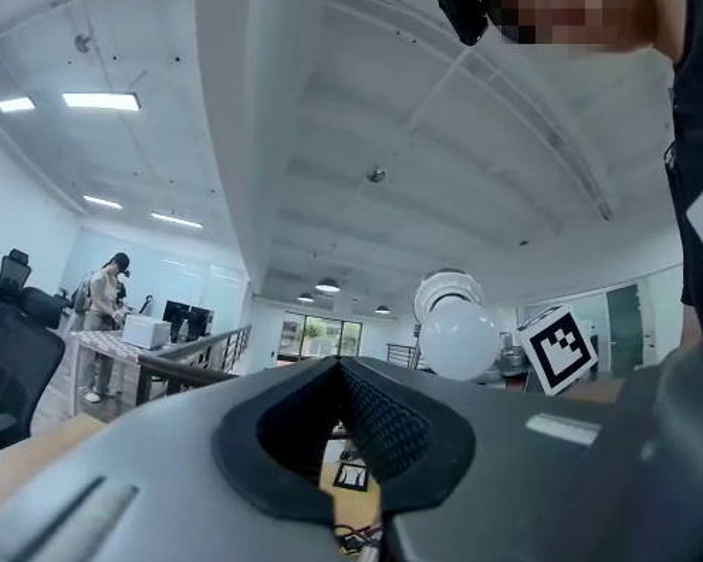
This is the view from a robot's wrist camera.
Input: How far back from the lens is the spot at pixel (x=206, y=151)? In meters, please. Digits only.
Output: 2.63
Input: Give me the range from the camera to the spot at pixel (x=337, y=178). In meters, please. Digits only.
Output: 3.25
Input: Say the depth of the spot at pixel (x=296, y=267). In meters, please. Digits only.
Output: 6.26
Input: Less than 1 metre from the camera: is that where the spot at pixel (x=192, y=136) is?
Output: No
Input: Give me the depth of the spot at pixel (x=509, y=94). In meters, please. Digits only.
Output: 1.34
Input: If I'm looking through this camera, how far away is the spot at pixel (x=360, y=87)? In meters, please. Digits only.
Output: 1.73
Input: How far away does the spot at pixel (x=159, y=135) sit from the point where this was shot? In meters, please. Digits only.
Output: 2.17
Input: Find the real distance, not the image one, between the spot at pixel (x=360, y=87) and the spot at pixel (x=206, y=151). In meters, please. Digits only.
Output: 2.61
